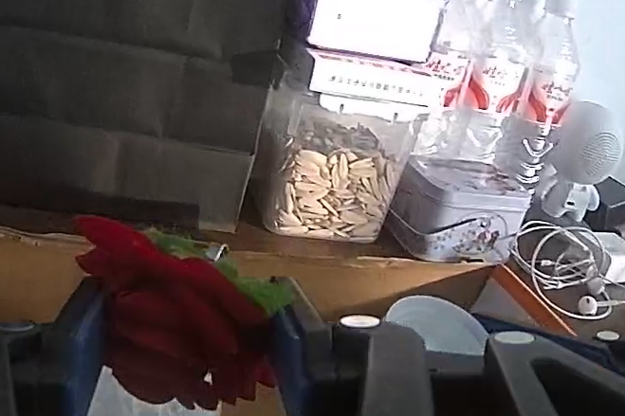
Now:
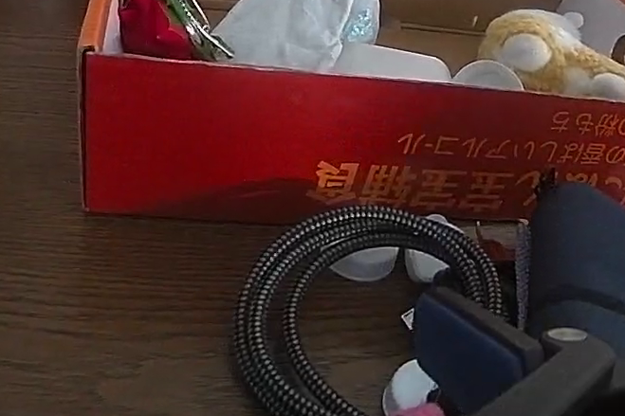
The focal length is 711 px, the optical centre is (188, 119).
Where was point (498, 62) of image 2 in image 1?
out of view
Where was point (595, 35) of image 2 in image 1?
hidden
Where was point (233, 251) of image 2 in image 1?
out of view
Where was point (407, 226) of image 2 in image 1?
out of view
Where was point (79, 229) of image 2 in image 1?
out of view
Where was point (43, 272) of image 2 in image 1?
out of view
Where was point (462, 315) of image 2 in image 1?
on the gripper
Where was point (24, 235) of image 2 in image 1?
out of view
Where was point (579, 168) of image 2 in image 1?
out of view
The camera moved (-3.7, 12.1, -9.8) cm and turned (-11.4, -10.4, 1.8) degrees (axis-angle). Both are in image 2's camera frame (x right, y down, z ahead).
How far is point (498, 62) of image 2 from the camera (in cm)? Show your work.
Same point in image 1: out of view, so can't triangulate
Depth by eye ~ 35.0 cm
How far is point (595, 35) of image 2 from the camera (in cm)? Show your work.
Same point in image 1: hidden, so can't triangulate
Depth by eye ~ 42.5 cm
